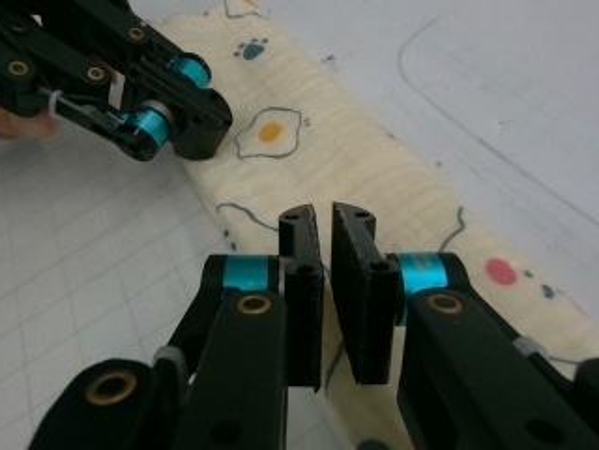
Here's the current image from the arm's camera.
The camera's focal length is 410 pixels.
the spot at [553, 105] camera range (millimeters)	159
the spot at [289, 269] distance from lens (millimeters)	76
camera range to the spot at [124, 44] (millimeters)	145
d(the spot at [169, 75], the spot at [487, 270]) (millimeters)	125
